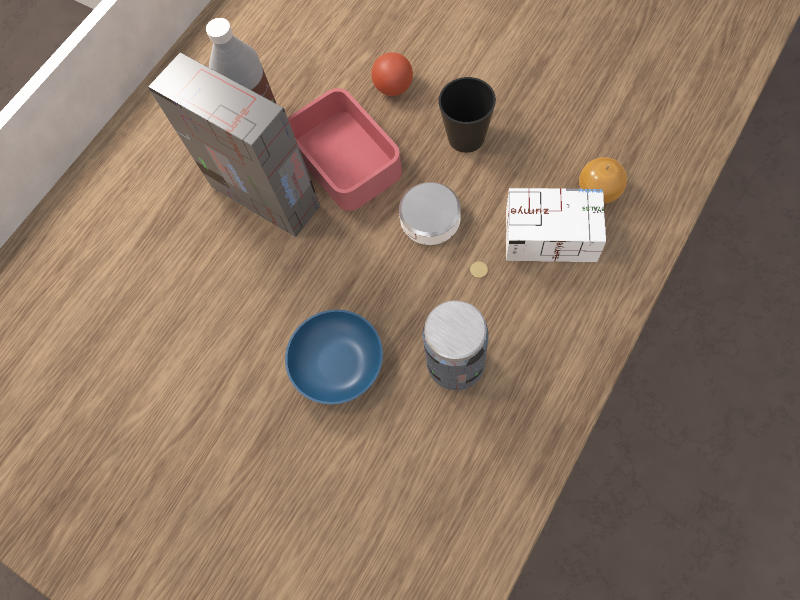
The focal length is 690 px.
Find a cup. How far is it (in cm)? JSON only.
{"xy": [467, 107], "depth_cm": 100.7}
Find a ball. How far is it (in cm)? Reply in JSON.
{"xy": [392, 74], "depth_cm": 101.2}
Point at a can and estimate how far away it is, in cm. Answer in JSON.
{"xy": [430, 213], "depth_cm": 94.5}
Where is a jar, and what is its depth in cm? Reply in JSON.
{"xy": [455, 344], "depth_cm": 76.8}
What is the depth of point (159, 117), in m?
1.085
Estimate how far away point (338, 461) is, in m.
0.865
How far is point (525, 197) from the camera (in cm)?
91.0
